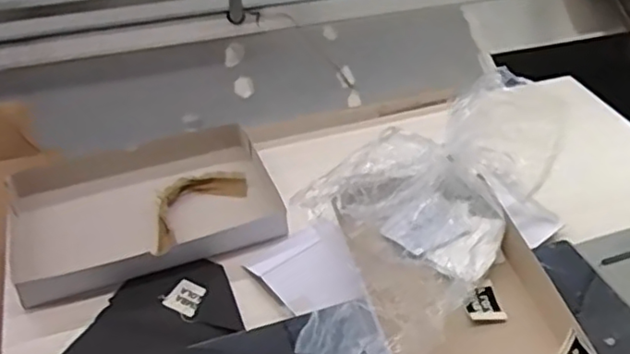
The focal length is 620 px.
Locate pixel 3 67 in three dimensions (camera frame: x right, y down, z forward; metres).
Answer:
(-0.500, -0.175, 1.007)

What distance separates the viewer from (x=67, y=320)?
605 mm

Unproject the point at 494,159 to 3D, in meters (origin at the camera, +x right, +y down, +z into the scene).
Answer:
(0.191, -0.019, 0.661)

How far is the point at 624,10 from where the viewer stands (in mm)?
1353

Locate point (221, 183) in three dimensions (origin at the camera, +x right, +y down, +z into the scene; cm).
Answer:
(-11.3, 0.8, 75.2)

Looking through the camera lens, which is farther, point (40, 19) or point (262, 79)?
point (262, 79)

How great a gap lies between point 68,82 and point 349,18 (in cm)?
52.7

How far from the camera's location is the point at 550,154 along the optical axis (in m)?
0.624

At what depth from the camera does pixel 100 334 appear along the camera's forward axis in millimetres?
594

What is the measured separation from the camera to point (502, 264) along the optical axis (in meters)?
0.631

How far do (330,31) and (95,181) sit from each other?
594 mm

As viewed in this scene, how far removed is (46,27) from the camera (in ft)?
3.373

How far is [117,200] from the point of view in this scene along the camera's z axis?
73.6 cm

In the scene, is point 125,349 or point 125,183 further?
point 125,183

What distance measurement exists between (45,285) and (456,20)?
3.020 feet

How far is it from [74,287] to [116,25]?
59.1 cm

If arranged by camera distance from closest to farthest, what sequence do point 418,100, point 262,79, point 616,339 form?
1. point 616,339
2. point 418,100
3. point 262,79

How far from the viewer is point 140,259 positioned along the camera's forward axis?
2.067ft

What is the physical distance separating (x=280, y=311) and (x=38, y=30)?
703 millimetres

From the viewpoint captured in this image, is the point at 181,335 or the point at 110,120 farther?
the point at 110,120

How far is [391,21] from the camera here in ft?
3.984

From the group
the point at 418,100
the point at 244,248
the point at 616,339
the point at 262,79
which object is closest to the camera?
the point at 616,339

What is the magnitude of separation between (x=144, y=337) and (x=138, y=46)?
0.642 m
